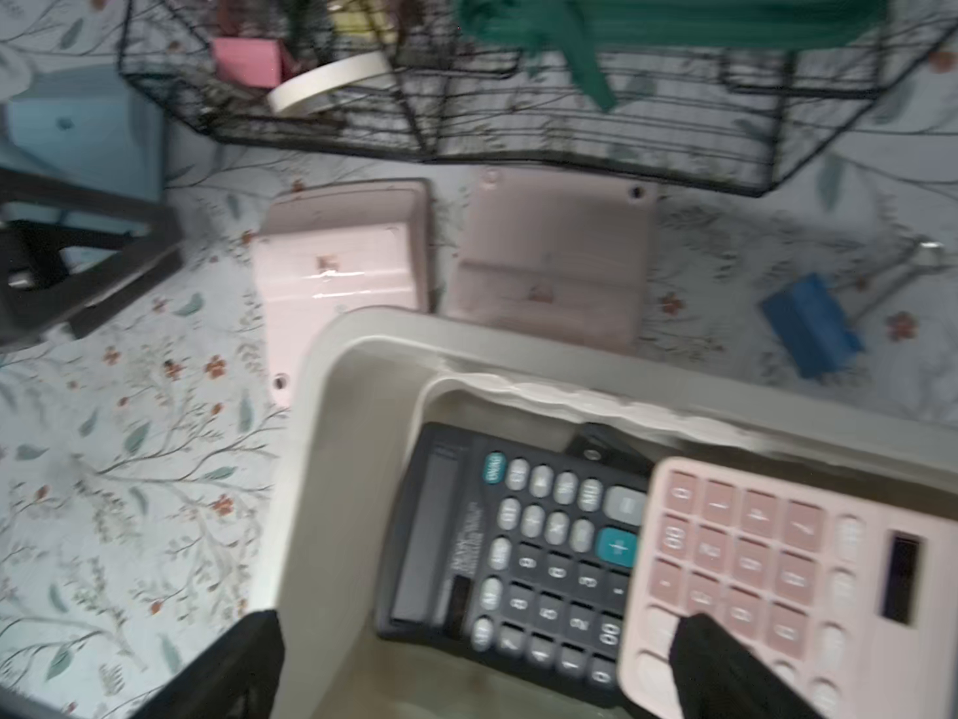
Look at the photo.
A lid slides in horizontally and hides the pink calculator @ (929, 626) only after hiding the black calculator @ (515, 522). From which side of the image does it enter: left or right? left
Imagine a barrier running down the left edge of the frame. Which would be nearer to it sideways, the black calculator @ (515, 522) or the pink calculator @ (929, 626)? the black calculator
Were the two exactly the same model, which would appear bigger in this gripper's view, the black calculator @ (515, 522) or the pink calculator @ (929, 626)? the pink calculator
